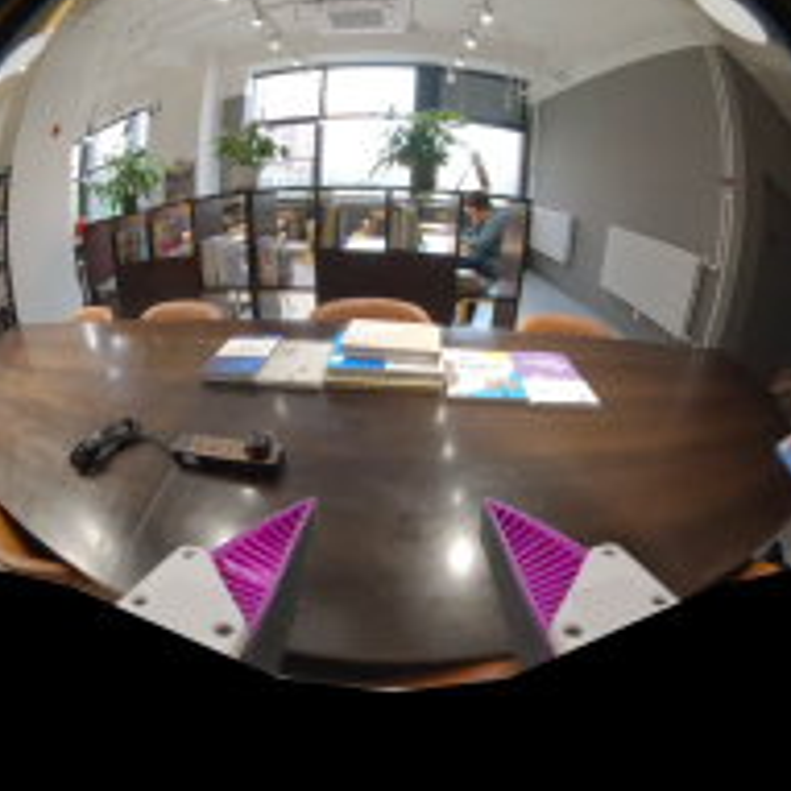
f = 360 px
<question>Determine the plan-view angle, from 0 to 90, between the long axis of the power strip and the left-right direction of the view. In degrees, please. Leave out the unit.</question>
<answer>0</answer>
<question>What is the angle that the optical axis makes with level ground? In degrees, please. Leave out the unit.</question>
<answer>33</answer>
